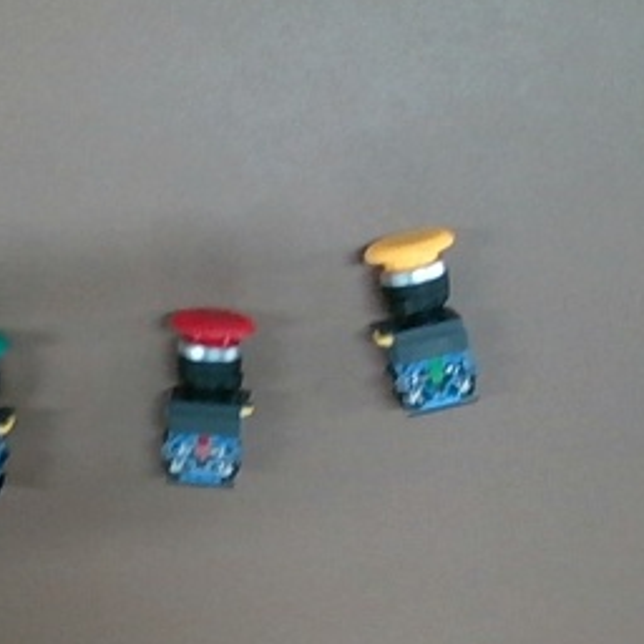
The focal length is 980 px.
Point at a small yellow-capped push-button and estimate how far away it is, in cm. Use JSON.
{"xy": [413, 247], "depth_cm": 42.0}
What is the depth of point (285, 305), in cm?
45.6
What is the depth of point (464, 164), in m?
0.437
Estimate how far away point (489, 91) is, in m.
0.428
